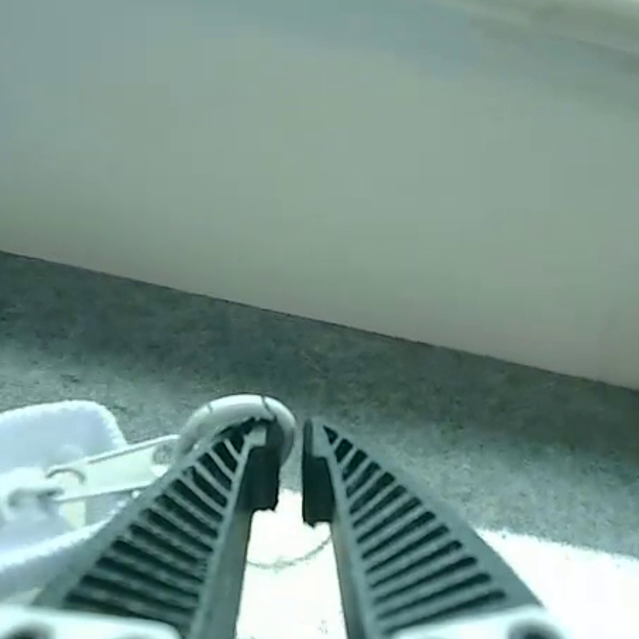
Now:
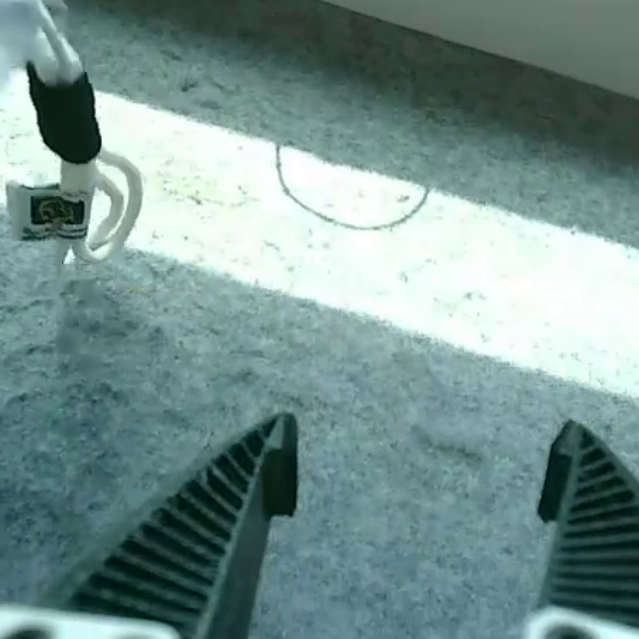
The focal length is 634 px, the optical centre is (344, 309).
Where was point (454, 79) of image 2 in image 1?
[365, 370]
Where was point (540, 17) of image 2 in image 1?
[441, 304]
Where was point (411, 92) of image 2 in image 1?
[322, 389]
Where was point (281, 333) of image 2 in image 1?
out of view
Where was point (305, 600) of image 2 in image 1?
out of view
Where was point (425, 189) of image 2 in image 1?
hidden
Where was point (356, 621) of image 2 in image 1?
out of view
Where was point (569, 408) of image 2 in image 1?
out of view
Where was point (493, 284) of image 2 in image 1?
hidden
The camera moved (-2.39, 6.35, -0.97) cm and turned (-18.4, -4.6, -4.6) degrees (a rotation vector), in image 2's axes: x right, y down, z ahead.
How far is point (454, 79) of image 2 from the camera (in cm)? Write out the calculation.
In image 1: (365, 370)
Lens distortion: small
Without the rotation = (365, 370) rotated by (18.4, 4.6, 4.6) degrees = (421, 167)
Shift in y = 167 − 79 = 88 px
Pixels from centre = 167 − 309 = -142 px
Depth = (focal length × move down − pixels from centre × move ahead) ÷ shift = (634 × 6.35 − (-142) × (-0.97)) ÷ 88 = (4025.9 − 137.74) ÷ 88 = 3888.16 ÷ 88 = 44.2 cm
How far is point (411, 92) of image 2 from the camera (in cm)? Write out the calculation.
In image 1: (322, 389)
Lens distortion: small
Without the rotation = (322, 389) rotated by (18.4, 4.6, 4.6) degrees = (375, 183)
Shift in y = 183 − 92 = 91 px
Pixels from centre = 183 − 309 = -126 px
Depth = (focal length × move down − pixels from centre × move ahead) ÷ shift = (634 × 6.35 − (-126) × (-0.97)) ÷ 91 = (4025.9 − 122.22) ÷ 91 = 3903.68 ÷ 91 = 42.9 cm
